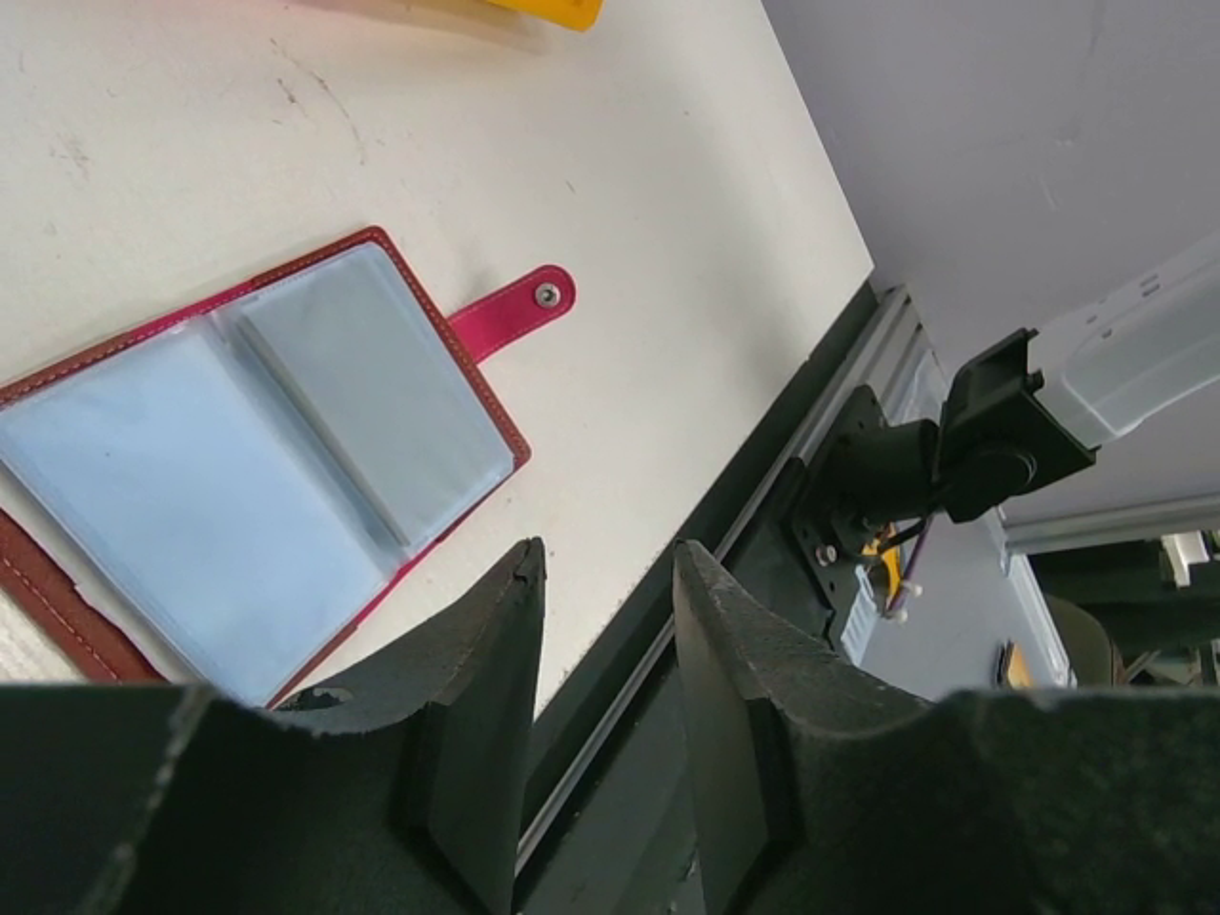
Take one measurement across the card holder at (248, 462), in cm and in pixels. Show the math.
True size: about 14.4 cm
Opposite edges: (75, 583), (458, 343)
Size in pixels = sqrt((458 - 75)^2 + (583 - 343)^2) = 452 px
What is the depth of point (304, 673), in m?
0.210
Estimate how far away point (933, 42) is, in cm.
61.6
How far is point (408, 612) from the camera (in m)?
0.248
